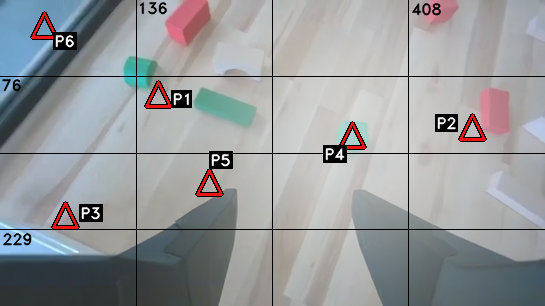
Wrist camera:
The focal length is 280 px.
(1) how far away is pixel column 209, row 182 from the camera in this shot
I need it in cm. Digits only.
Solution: 32.6
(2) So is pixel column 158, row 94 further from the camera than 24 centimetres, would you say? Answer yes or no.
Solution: Yes
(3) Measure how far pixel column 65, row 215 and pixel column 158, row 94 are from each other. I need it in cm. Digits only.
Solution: 17.5
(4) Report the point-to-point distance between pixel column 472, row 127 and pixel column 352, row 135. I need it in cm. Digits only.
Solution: 18.7
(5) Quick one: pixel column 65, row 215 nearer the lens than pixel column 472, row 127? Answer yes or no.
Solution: Yes
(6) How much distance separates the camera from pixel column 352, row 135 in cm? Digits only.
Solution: 32.7
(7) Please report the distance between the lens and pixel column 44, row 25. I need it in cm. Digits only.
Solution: 37.9
